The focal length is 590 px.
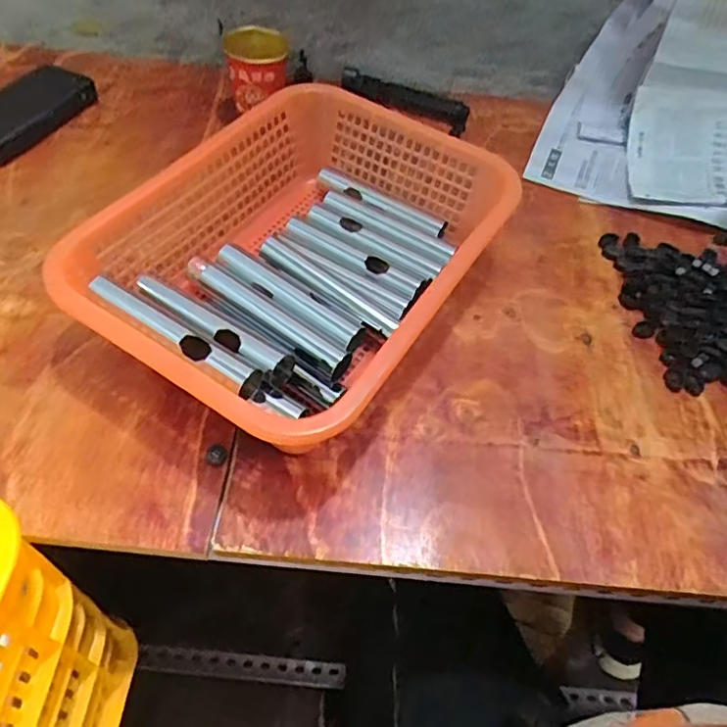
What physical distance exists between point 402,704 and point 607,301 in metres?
0.409

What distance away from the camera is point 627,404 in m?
0.482

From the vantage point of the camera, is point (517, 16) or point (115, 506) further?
point (517, 16)

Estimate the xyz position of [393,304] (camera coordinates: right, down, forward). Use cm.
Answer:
(2.5, -5.0, 49.7)

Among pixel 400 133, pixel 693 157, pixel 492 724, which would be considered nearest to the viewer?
pixel 492 724

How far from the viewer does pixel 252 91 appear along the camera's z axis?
627 mm

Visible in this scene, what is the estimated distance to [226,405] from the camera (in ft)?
1.185

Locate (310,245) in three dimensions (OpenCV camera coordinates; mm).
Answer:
(-48, -106, 524)

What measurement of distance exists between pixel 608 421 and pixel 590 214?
0.251 meters

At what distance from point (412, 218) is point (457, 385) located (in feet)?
0.586

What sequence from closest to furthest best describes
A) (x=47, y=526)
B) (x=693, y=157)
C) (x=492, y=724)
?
(x=47, y=526) < (x=492, y=724) < (x=693, y=157)

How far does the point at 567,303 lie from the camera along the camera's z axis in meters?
0.538

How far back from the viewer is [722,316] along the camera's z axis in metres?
0.523

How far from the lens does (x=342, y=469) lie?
0.437 metres

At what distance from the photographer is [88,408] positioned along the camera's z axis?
0.444 meters

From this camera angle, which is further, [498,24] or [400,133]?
[498,24]

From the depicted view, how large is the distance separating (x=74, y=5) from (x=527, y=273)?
0.614 metres

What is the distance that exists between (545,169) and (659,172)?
0.116 meters

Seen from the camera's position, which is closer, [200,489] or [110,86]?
[200,489]

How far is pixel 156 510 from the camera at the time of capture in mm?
406

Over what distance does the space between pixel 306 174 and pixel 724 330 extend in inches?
16.52

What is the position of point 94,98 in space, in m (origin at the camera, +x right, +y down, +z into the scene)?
(-0.306, -0.302, 0.668)

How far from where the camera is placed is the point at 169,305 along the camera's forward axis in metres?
0.434
